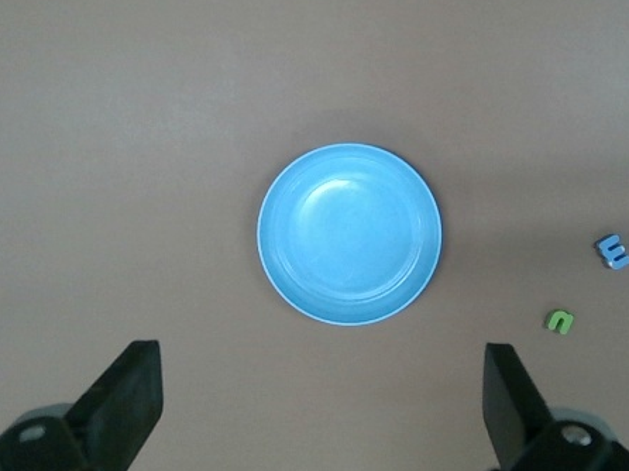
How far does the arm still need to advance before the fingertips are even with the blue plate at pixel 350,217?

44.5 centimetres.

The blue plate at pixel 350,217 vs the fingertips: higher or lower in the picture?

Higher.

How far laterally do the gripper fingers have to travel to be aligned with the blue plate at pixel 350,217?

0.2 centimetres to the right.

